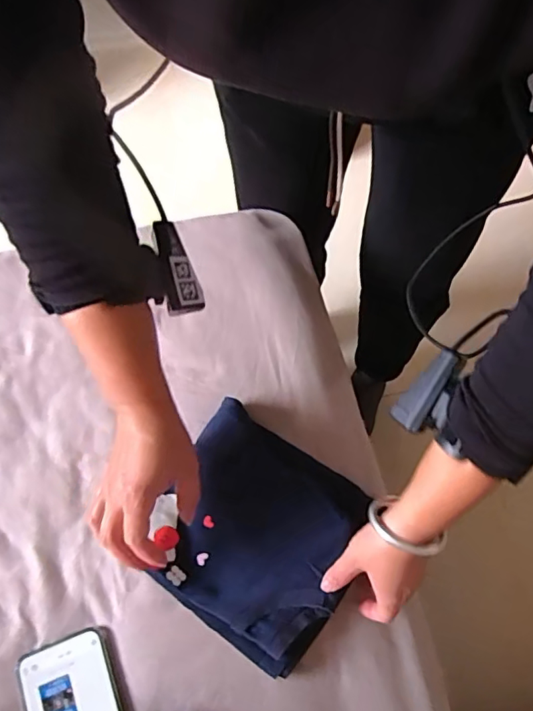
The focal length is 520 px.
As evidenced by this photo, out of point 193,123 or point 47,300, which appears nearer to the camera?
point 47,300

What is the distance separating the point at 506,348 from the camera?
0.340m

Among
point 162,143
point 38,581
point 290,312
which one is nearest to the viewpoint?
point 38,581

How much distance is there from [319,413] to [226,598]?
0.213m

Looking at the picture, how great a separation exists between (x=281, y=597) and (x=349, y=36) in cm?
41.0

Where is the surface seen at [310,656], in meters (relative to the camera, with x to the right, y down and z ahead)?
(0.040, 0.282, 0.447)

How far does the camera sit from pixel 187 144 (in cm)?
77.3

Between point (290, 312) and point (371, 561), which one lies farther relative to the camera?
point (290, 312)

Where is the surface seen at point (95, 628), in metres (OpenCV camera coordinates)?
(-0.157, 0.255, 0.474)

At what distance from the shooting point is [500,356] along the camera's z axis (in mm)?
344

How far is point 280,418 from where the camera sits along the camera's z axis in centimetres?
55.8

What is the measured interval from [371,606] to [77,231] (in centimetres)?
38.7

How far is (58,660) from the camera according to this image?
0.461m

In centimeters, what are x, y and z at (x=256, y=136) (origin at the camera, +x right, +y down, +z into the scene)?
(-0.5, -24.2, 65.3)

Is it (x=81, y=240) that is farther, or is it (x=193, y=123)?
(x=193, y=123)

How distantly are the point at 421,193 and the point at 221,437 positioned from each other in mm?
350

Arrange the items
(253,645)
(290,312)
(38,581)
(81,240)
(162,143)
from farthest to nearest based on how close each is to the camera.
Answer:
(162,143) > (290,312) > (38,581) > (253,645) > (81,240)

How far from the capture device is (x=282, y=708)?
425 millimetres

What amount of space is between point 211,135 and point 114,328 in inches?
18.31

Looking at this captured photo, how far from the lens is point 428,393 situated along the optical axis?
0.397 m

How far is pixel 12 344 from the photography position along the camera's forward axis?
62.8 cm

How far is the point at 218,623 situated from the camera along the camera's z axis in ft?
1.495

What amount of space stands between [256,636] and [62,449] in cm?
27.5
